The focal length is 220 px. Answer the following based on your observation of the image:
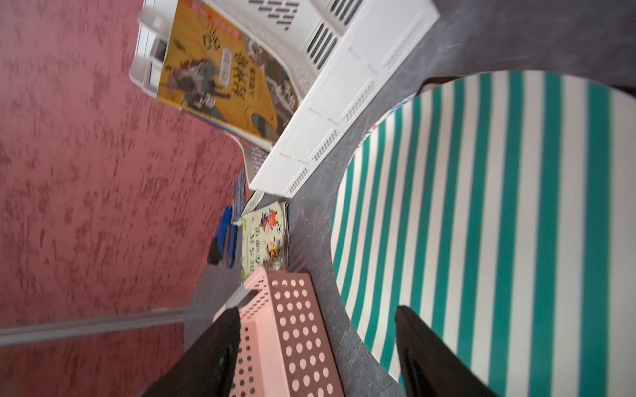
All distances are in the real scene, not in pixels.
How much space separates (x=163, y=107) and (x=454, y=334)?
0.59 meters

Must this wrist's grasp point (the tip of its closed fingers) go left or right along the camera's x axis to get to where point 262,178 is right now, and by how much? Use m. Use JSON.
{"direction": "left", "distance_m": 0.089}

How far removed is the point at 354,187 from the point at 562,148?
0.571 feet

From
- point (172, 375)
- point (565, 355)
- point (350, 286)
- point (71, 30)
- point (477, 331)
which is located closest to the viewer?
point (172, 375)

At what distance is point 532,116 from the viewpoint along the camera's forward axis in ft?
0.52

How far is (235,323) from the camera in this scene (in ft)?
0.27

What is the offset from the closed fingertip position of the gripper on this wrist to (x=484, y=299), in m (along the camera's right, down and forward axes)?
(0.116, 0.019, 0.064)

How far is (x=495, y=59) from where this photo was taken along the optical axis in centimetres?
20.9

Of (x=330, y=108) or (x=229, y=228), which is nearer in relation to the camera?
(x=330, y=108)

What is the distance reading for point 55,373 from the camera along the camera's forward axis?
632mm

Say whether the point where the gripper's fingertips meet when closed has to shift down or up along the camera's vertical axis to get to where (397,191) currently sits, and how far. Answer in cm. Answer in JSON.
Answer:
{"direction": "up", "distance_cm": 5.4}

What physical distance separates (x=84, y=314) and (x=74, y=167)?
54.6 centimetres

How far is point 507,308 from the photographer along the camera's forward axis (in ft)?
0.49

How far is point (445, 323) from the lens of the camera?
174 mm

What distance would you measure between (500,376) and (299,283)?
0.750 ft

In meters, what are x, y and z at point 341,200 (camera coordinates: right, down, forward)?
(0.035, 0.008, 0.286)

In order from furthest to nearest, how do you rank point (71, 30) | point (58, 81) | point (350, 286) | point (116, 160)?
1. point (116, 160)
2. point (58, 81)
3. point (71, 30)
4. point (350, 286)

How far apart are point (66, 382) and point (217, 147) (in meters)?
0.76

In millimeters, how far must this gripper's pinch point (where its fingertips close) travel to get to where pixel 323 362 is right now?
228

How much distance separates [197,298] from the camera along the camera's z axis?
0.76 m

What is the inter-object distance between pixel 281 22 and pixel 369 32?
0.26 m

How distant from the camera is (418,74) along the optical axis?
26.7cm

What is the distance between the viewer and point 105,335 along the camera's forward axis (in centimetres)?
74.3

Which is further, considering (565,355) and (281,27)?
(281,27)

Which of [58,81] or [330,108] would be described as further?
[58,81]

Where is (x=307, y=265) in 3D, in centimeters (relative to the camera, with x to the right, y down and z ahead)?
(-1.1, 10.8, 36.2)

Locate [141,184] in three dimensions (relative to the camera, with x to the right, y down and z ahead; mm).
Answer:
(-424, -22, 547)
